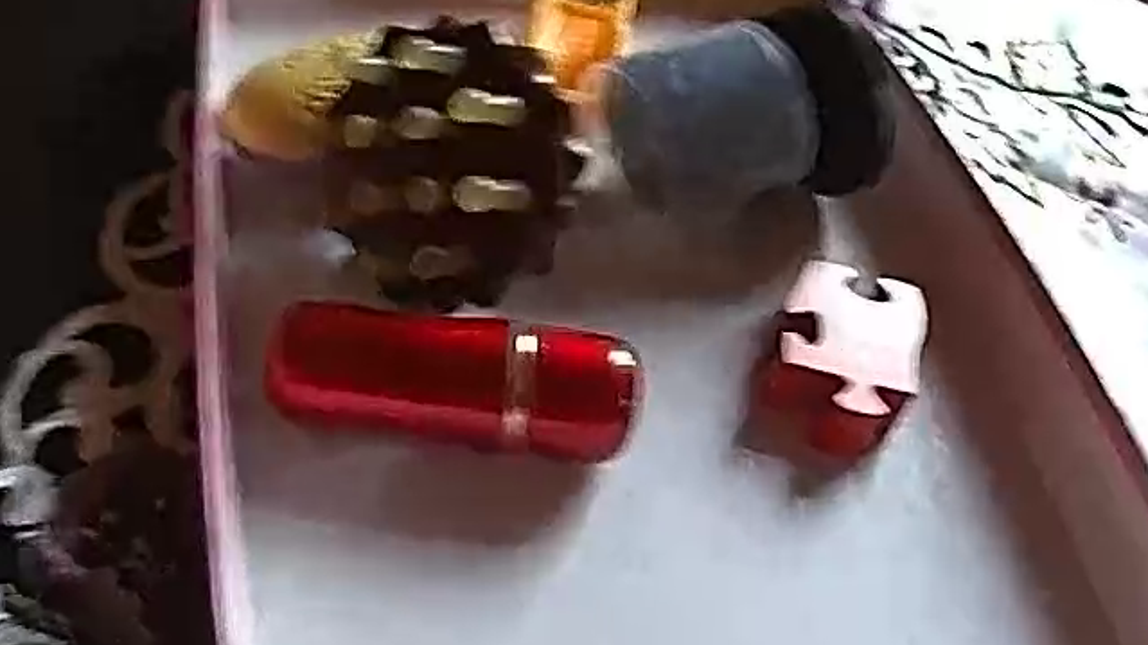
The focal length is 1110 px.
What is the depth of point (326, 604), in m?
0.202
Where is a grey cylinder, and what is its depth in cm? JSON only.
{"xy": [728, 110], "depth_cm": 25.1}
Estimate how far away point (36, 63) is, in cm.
28.8
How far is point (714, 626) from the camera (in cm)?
21.4
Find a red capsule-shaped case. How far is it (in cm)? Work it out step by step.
Pixel: (453, 379)
Opposite edges: (264, 349), (639, 406)
Apparent span = sqrt((639 - 264)**2 + (406 - 349)**2) = 379 px
Actual span ~ 7.4 cm
Distance from the camera = focal length * actual span / apparent span = 1110 * 7.4 / 379 = 21.7 cm
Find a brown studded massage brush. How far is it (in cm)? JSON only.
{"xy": [453, 164], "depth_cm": 21.5}
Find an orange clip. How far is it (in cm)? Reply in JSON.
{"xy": [584, 11], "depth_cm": 28.2}
